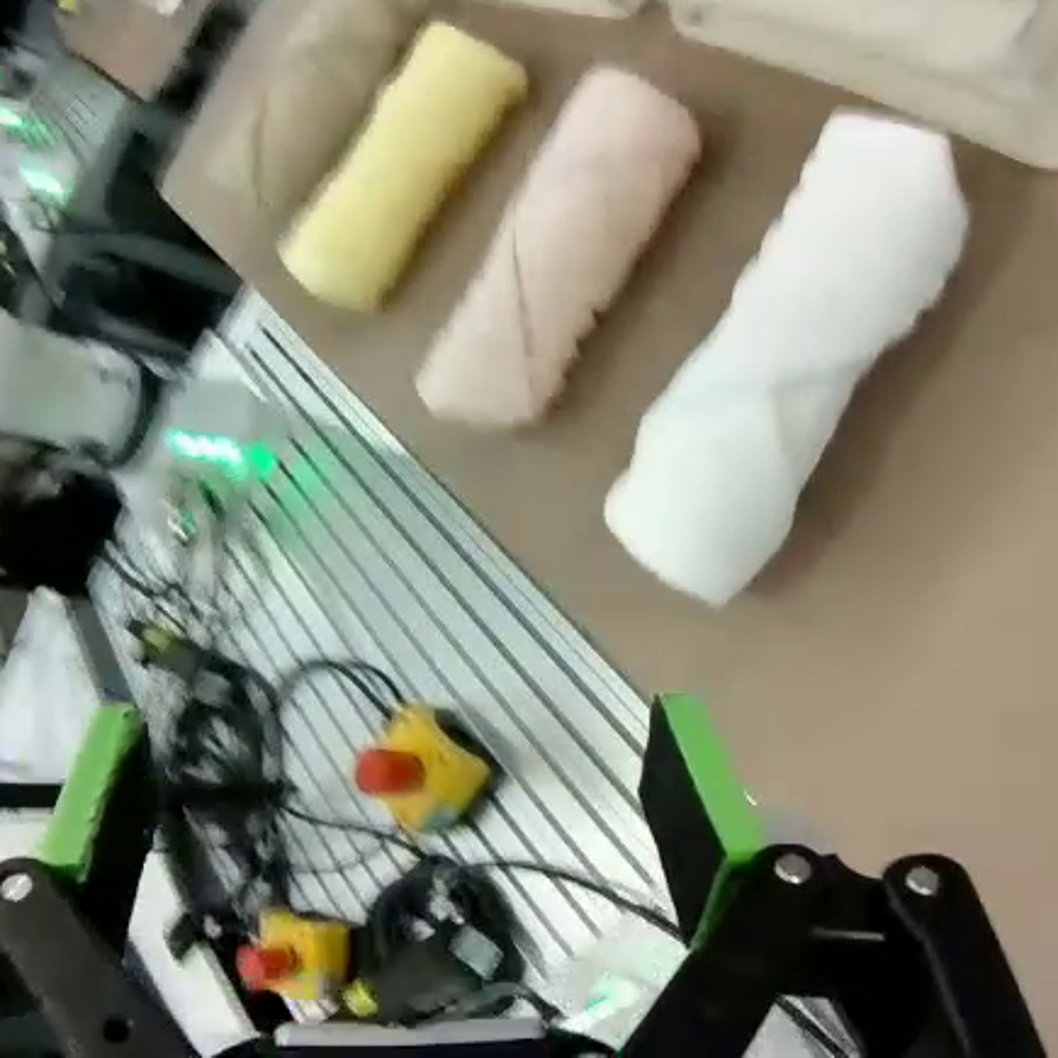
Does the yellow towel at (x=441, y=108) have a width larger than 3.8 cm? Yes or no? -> Yes
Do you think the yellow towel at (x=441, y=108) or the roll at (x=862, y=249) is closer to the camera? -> The roll
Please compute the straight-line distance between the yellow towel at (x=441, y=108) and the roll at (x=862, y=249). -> 0.323 m
